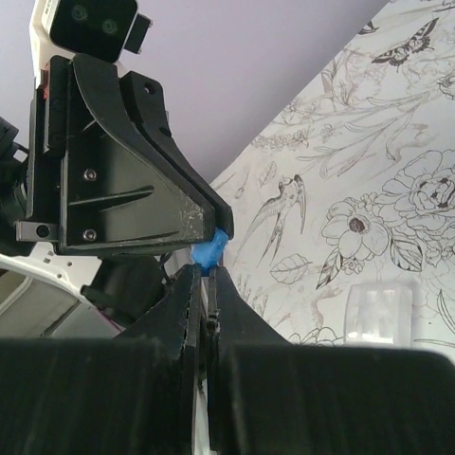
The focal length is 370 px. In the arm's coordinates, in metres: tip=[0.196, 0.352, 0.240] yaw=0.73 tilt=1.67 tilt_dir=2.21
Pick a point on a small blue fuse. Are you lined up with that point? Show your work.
Small blue fuse: pixel (210, 252)
Going straight down, the gripper lands at: (424, 432)
Offset right in the picture ≈ 0.014 m, after correcting for the viewing angle (in raw pixels, the point is left of the landing spot)
Offset up in the picture ≈ -0.001 m
Picture right, in the arm's axes = (cos(yaw), sin(yaw)) = (cos(0.73), sin(0.73)) = (0.745, 0.667)
Picture up, in the arm's axes = (-sin(yaw), cos(yaw)) = (-0.667, 0.745)
Move = offset right × picture right + offset up × picture up = 0.014 × (0.745, 0.667) + (-0.001) × (-0.667, 0.745) = (0.011, 0.009) m
Target = tip + move = (0.196, 0.352) + (0.011, 0.009) = (0.207, 0.361) m
Distance to move = √(0.011² + 0.009²) = 0.014 m
Lined up (within 0.02 m)? 0.014 < 0.02, so yes
